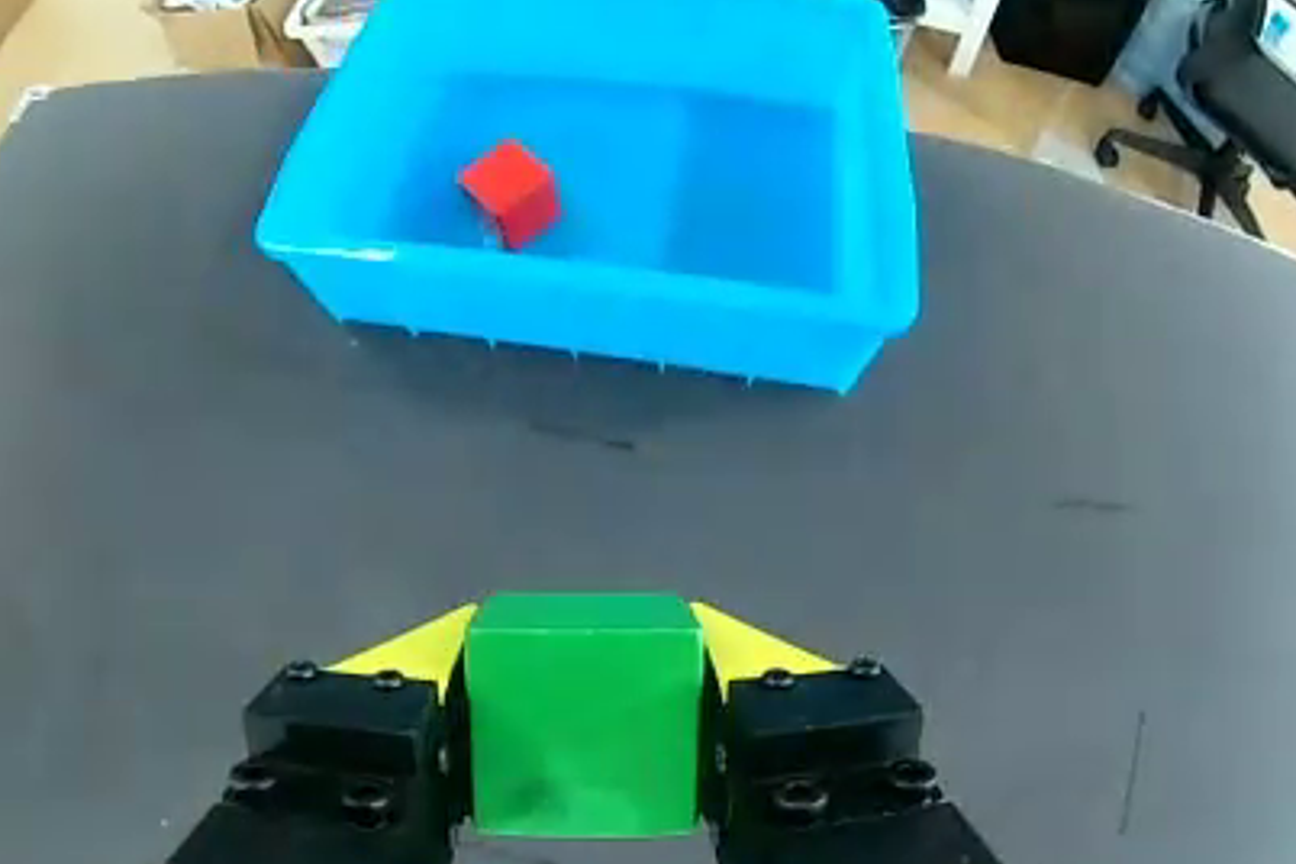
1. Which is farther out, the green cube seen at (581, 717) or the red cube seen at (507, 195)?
red cube
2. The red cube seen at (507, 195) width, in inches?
1.3
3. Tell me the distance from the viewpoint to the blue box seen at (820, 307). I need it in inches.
7.6
